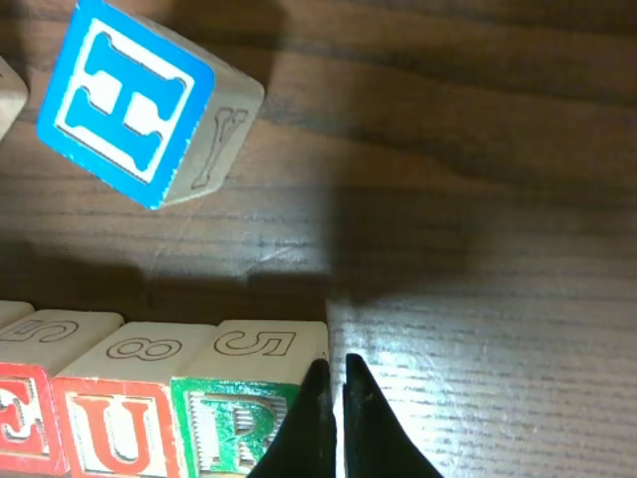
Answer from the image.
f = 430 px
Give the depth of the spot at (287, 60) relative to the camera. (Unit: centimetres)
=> Around 10.3 cm.
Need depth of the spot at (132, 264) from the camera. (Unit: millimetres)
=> Around 123 mm.
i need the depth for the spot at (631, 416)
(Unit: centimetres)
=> Around 10.6 cm.
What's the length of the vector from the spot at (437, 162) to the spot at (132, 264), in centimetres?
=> Around 8.8 cm.
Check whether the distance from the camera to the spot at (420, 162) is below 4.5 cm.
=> No.
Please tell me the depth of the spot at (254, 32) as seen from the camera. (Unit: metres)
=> Around 0.103 m.
